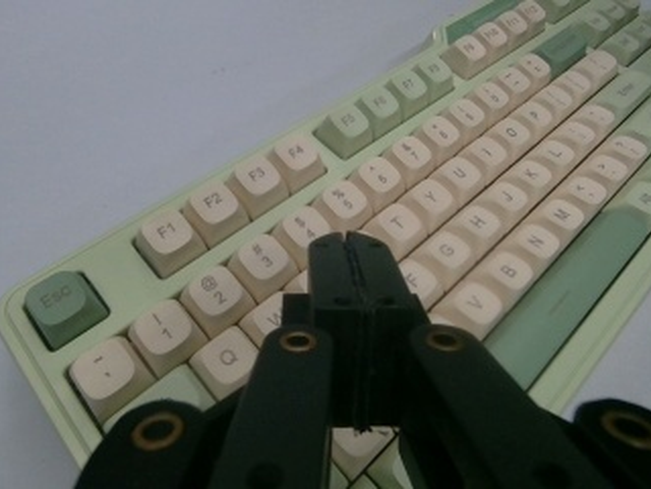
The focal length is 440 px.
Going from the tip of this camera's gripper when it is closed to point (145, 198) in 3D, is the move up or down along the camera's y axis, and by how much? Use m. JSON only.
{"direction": "up", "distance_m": 0.028}

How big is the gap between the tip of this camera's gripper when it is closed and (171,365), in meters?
0.06

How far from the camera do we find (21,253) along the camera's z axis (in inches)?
6.89

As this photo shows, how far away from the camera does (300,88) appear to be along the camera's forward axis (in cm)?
25.1

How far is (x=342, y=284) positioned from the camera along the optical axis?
0.08 meters

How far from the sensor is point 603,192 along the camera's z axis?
0.594ft

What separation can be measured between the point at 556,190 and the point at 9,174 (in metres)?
0.24

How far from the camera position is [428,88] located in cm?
20.4

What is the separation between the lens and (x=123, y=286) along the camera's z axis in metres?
0.14

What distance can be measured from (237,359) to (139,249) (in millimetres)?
54

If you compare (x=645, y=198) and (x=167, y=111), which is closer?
(x=645, y=198)

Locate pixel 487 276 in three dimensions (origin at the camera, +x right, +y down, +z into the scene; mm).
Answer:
(54, 11, 153)

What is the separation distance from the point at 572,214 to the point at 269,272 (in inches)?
4.62

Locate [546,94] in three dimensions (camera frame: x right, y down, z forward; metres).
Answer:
(0.103, -0.070, 0.213)

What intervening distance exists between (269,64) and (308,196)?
0.13 metres

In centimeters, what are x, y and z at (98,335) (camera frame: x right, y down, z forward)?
(-6.9, 2.7, 12.9)

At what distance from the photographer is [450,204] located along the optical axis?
0.17 meters

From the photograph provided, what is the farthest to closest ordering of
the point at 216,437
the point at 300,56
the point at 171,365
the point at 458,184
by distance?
the point at 300,56, the point at 458,184, the point at 171,365, the point at 216,437

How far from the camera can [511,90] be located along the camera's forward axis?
20.9cm

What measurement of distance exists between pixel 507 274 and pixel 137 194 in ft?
0.52

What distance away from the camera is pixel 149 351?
12.2 cm

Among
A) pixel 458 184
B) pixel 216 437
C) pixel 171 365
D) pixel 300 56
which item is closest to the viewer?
pixel 216 437

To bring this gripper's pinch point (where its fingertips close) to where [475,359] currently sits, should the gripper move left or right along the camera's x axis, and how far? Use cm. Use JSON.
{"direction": "right", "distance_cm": 1.9}

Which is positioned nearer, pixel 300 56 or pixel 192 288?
pixel 192 288

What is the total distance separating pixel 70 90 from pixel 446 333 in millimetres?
250

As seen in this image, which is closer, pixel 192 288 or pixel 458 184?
pixel 192 288

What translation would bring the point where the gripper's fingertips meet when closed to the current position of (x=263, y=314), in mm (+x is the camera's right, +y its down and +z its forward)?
(-21, 14, 21)
